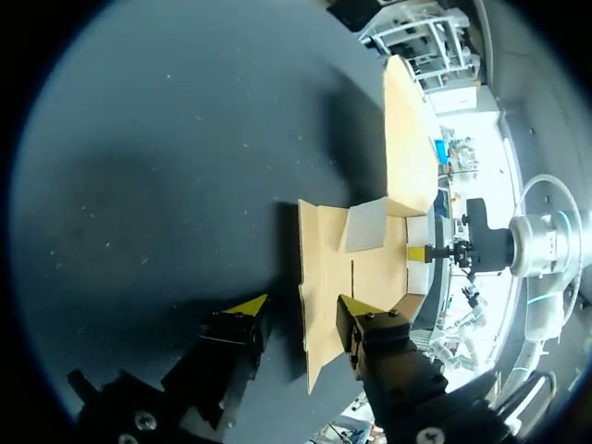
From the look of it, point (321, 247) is 141 millimetres from the camera.
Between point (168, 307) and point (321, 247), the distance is 107 millimetres.
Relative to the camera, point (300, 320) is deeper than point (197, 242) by 43 millimetres.
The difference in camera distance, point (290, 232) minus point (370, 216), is -28 millimetres.
